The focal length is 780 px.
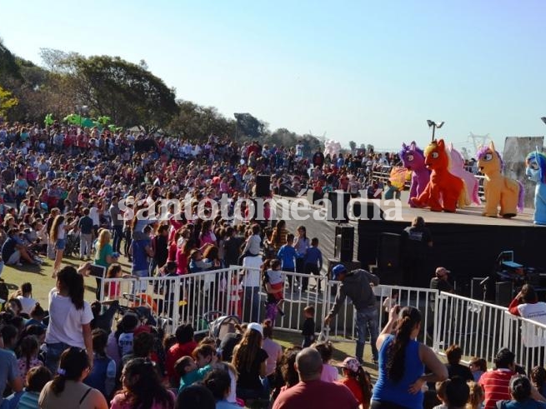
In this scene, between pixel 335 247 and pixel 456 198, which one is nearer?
pixel 335 247

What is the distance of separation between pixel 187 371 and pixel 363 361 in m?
5.36

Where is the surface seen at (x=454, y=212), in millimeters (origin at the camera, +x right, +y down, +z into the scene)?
(4583, 210, 19699)

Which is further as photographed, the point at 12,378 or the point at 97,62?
the point at 97,62

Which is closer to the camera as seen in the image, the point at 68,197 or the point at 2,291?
the point at 2,291

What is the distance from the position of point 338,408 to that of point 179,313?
6874 millimetres

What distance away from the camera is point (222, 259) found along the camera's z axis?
47.8 ft

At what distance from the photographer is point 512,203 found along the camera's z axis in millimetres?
19140

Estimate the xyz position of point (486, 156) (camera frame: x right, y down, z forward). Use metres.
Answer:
(5.16, -1.17, 18.91)

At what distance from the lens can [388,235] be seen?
1524cm

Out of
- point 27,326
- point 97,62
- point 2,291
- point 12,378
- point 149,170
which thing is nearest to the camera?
point 12,378

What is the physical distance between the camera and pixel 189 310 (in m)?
11.8

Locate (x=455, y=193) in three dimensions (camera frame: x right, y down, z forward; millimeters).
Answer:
(4618, -274, 19762)

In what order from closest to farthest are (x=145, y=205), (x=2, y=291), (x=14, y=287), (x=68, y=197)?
(x=2, y=291) → (x=14, y=287) → (x=145, y=205) → (x=68, y=197)

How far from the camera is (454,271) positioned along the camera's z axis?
16.7m

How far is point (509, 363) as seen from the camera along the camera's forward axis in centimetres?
738

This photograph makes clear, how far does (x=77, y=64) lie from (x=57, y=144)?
114 feet

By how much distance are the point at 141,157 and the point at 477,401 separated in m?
26.6

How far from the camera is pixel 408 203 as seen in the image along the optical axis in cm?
2200

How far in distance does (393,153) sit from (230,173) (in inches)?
379

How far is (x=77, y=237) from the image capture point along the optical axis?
59.9 ft

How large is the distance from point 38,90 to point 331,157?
3715 centimetres

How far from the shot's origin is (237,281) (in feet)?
39.7
